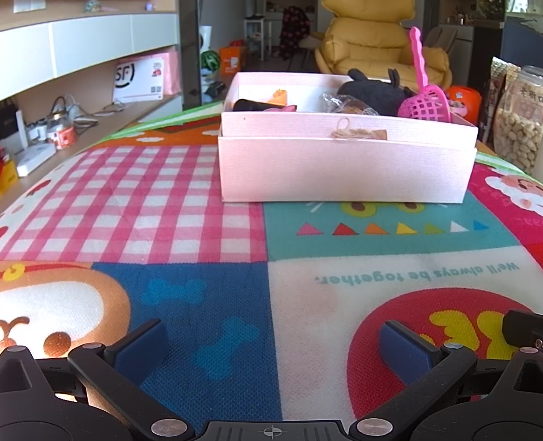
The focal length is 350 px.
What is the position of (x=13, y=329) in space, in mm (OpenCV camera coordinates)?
(-139, 56, 143)

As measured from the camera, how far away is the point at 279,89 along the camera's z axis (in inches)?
15.48

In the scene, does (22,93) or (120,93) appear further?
(120,93)

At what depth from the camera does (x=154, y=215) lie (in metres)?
0.240

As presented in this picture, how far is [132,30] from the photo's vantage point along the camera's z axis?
4.403 feet

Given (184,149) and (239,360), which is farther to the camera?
(184,149)

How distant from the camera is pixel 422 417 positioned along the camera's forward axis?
0.202 feet

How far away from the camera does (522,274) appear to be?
7.36 inches

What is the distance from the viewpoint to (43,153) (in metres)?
1.054

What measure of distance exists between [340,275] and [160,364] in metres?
0.107

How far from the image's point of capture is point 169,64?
177.7 cm

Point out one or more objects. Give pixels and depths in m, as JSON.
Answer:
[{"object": "pink slotted scoop", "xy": [424, 98], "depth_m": 0.286}, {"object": "pink box", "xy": [345, 163], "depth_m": 0.242}, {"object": "wrapped snack", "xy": [345, 105], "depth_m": 0.326}, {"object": "colourful mat", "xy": [224, 224], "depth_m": 0.233}]

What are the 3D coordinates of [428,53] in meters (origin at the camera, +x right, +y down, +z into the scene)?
(0.891, -0.969, 1.689)

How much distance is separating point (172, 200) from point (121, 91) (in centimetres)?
185.5

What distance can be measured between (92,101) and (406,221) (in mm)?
1809

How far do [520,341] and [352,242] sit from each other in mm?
120

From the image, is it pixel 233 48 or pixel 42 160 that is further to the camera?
pixel 233 48

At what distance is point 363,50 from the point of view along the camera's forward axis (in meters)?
1.920
